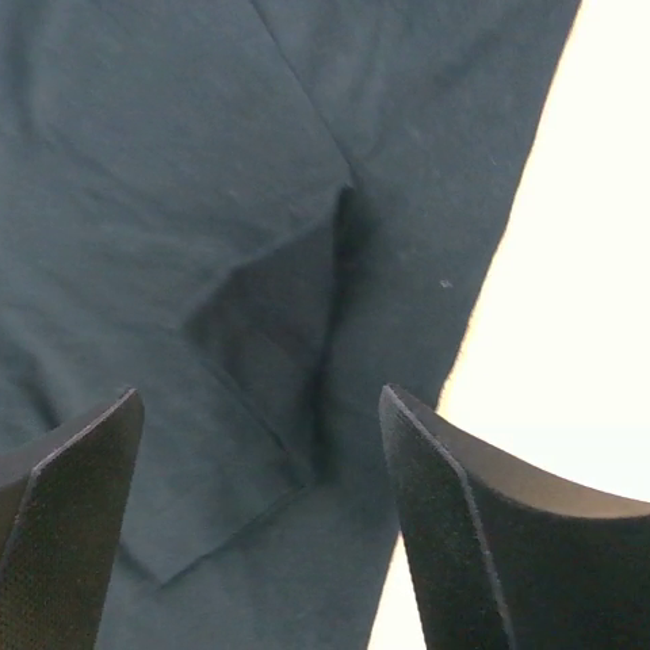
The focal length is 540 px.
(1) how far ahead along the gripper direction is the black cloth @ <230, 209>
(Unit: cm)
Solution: 9
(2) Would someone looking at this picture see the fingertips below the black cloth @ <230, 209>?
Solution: yes
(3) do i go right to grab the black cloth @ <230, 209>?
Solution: no
